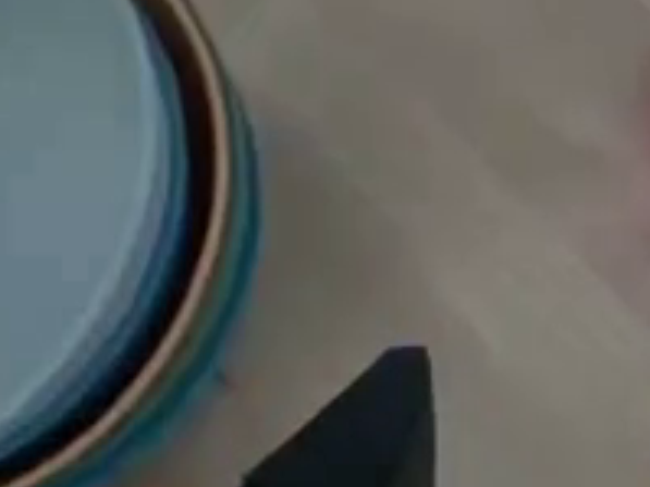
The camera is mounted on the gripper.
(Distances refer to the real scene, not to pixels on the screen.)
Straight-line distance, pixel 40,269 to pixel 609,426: 18 centimeters.
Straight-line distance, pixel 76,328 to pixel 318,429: 15 centimeters.
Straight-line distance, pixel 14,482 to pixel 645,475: 19 centimeters.
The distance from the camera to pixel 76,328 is 23 centimeters.
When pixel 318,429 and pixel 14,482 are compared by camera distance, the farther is pixel 14,482.
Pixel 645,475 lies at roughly 32 centimeters from the camera.
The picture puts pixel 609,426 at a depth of 33 centimeters.
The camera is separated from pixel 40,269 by 25 centimeters.
